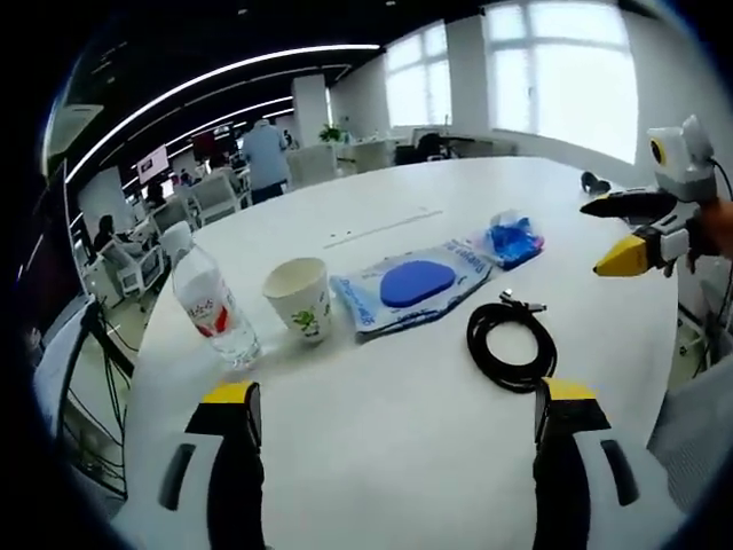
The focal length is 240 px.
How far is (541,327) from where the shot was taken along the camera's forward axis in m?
0.240

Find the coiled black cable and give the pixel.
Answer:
(511, 340)

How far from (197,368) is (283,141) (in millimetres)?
2616

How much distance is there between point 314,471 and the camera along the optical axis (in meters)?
0.152

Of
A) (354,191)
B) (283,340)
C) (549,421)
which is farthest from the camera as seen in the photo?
(354,191)

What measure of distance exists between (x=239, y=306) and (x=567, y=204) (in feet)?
2.926

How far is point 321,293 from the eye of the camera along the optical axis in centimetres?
24.6

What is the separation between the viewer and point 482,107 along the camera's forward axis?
215.2cm

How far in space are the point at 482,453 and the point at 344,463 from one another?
11.6 cm

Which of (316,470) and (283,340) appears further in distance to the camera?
(283,340)

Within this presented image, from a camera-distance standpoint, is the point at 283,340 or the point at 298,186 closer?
the point at 283,340

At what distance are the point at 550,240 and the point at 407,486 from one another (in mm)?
488

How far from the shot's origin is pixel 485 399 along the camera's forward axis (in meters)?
0.195

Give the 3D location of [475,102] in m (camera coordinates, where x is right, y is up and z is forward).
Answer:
(1.025, 2.162, 2.190)

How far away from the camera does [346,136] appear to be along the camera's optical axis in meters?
2.936

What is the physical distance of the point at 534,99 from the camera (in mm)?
1593

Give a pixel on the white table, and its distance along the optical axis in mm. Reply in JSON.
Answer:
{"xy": [458, 218], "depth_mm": 516}

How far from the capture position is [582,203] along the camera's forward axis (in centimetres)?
60.8

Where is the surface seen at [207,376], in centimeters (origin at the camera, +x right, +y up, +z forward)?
(-23.5, -12.0, 22.9)
